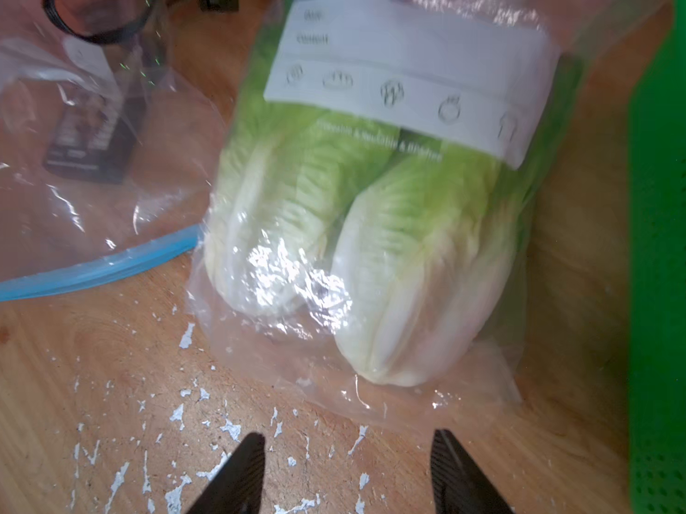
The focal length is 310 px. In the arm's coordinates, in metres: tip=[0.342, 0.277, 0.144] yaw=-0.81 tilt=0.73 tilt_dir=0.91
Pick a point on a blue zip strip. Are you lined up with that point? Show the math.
Blue zip strip: at (88, 274)
Going straight down, the gripper lands at: (375, 396)
Error right in the picture ≈ -0.206 m
Error up in the picture ≈ 0.077 m
Picture right, in the arm's axes = (cos(yaw), sin(yaw)) = (cos(-0.81), sin(-0.81)) = (0.689, -0.724)
Picture up, in the arm's axes = (-sin(yaw), cos(yaw)) = (0.724, 0.689)
Move = error right × picture right + error up × picture up = -0.206 × (0.689, -0.724) + 0.077 × (0.724, 0.689) = (-0.086, 0.202) m
New position = tip + move = (0.342, 0.277) + (-0.086, 0.202) = (0.256, 0.479) m
Distance to move = √((-0.086)² + 0.202²) = 0.220 m
Lined up (within 0.02 m)? 0.220 ≥ 0.02, so no
